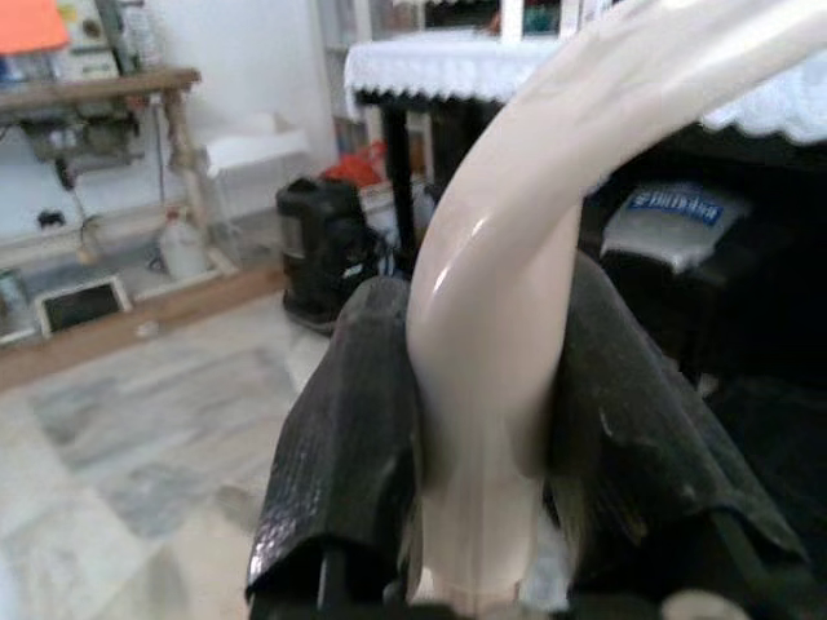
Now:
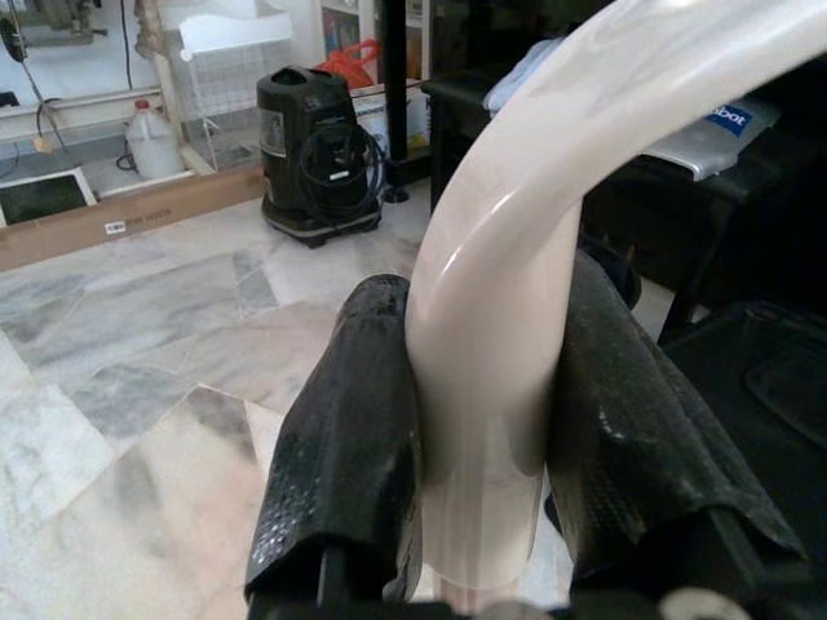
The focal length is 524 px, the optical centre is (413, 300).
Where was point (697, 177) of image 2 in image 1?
[678, 270]
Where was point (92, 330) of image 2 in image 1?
[125, 430]
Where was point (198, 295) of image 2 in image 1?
[224, 391]
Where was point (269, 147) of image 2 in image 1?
[288, 249]
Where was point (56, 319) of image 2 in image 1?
[92, 422]
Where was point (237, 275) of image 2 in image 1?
[260, 370]
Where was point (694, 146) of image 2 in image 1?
[673, 240]
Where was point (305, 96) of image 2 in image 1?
[318, 202]
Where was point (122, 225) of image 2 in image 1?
[153, 326]
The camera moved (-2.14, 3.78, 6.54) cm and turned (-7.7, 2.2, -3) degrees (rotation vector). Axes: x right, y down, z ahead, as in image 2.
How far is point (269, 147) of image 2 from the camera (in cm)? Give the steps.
Match in image 1: (288, 249)
Lens distortion: small
With the camera's turn undone = (288, 249) rotated by (7.7, -2.2, 3) degrees = (268, 168)
Disparity in y = 168 - 147 = 21 px
Pixels from centre = 168 - 300 = -132 px
Depth = (focal length · move down - pixels from centre · move ahead) / disparity = (524 · 3.78 - (-132) · 6.54) / 21 = (1980.72 - (-863.28)) / 21 = 2844 / 21 = 135.4 cm
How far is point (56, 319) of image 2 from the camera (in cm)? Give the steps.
Match in image 1: (92, 422)
Lens distortion: small
With the camera's turn undone = (92, 422) rotated by (7.7, -2.2, 3) degrees = (66, 334)
Disparity in y = 334 - 319 = 15 px
Pixels from centre = 334 - 300 = 34 px
Depth = (focal length · move down - pixels from centre · move ahead) / disparity = (524 · 3.78 - 34 · 6.54) / 15 = (1980.72 - 222.36) / 15 = 1758.36 / 15 = 117.2 cm
